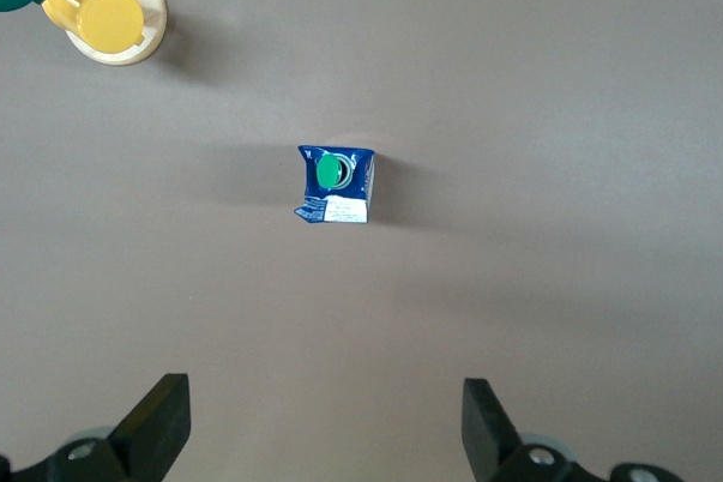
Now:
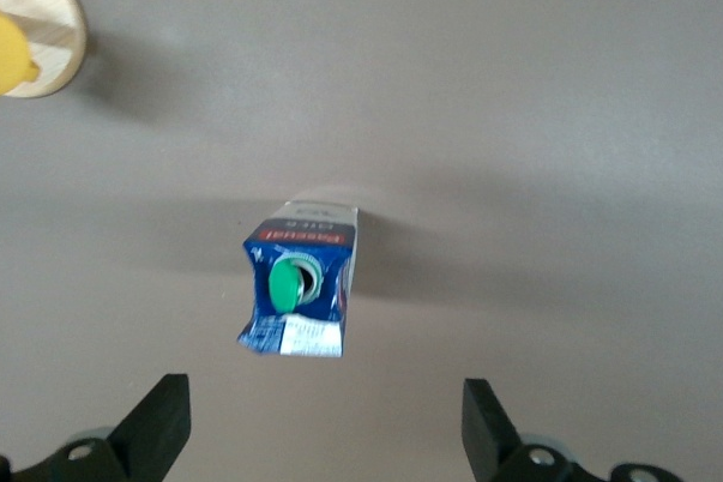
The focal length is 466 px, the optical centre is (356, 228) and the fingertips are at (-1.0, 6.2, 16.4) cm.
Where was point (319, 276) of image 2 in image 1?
[351, 169]
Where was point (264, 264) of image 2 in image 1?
[312, 161]
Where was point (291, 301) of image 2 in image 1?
[333, 179]
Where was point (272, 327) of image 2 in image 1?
[318, 204]
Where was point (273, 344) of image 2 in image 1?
[319, 215]
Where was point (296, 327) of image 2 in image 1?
[335, 204]
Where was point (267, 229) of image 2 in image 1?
[312, 144]
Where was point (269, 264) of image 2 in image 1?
[315, 161]
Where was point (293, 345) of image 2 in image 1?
[332, 216]
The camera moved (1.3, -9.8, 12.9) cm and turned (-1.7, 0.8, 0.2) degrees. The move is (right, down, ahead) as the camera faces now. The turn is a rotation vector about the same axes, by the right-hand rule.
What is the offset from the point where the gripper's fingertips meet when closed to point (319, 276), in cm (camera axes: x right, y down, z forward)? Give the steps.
In image 1: (351, 169)
Lens distortion: small
Without the rotation = (351, 169) rotated by (1.7, -0.8, -0.2) degrees = (344, 155)
Parallax in y = 155 - 276 = -121 px
Pixels from centre = 155 - 228 = -73 px
Depth = (focal length * move down - pixels from centre * move ahead) / parallax = (466 * (-9.8) - (-73) * 12.9) / (-121) = (-4566.8 - (-941.7)) / (-121) = -3625.1 / (-121) = 30.0 cm
Right of the camera = (x - centre x) * depth / focal length = (319 - 356) * 30.0 / 466 = -2.4 cm
Down from the camera = (y - centre y) * depth / focal length = (276 - 228) * 30.0 / 466 = 3.1 cm
From the fingertips = (right, down, depth) - fingertips = (-2.4, 3.1, 30.0) - (-1.0, 6.2, 16.4) = (-1.4, -3.1, 13.6) cm
Between the fingers? no
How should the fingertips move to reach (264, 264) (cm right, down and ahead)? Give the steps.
In image 1: (312, 161)
Lens distortion: small
Without the rotation = (312, 161) rotated by (1.7, -0.8, -0.2) degrees = (305, 147)
Parallax in y = 147 - 264 = -117 px
Pixels from centre = 147 - 228 = -81 px
Depth = (focal length * move down - pixels from centre * move ahead) / parallax = (466 * (-9.8) - (-81) * 12.9) / (-117) = (-4566.8 - (-1044.9)) / (-117) = -3521.9 / (-117) = 30.1 cm
Right of the camera = (x - centre x) * depth / focal length = (264 - 356) * 30.1 / 466 = -5.9 cm
Down from the camera = (y - centre y) * depth / focal length = (264 - 228) * 30.1 / 466 = 2.3 cm
From the fingertips = (right, down, depth) - fingertips = (-5.9, 2.3, 30.1) - (-1.0, 6.2, 16.4) = (-4.9, -3.9, 13.7) cm
Between the fingers? no
